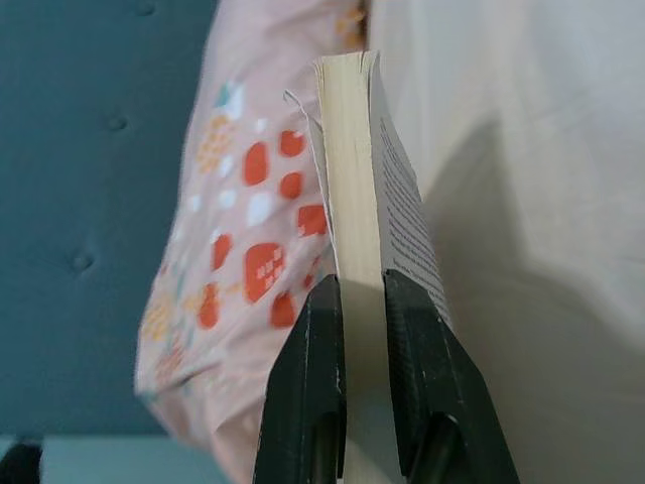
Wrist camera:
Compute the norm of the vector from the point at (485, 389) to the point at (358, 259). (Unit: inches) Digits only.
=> 1.6
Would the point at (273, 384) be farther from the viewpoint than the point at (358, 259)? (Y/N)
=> N
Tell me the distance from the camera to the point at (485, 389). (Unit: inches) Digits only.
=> 2.8
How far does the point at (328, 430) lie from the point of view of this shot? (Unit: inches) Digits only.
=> 2.6
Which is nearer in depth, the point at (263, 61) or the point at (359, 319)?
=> point at (359, 319)
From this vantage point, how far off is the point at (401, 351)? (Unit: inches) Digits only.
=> 3.1
